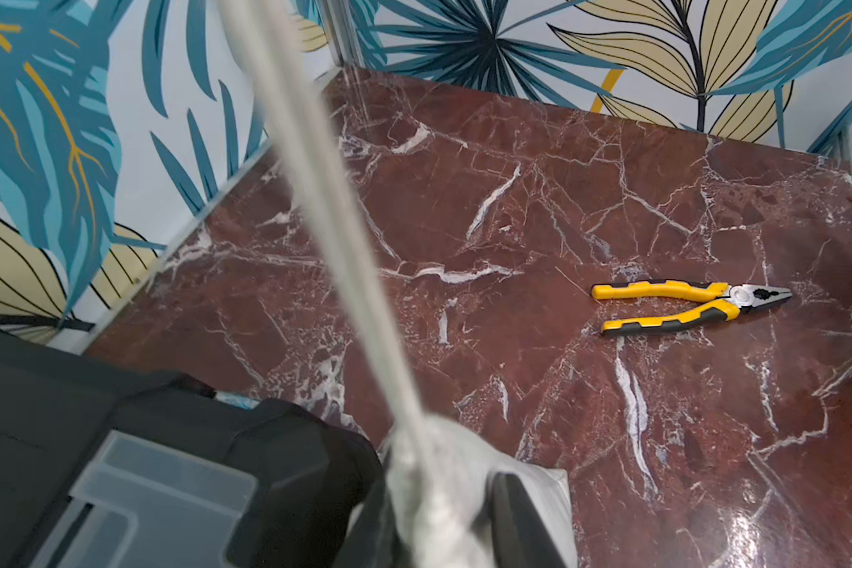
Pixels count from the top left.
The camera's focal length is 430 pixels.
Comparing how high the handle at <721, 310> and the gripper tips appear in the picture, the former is higher.
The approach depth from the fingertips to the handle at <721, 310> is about 26.7 centimetres.
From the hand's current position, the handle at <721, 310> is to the right.
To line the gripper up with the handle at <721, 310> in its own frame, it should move 25.4 centimetres right and 13.8 centimetres down.
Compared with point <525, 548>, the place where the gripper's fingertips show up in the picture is higher.
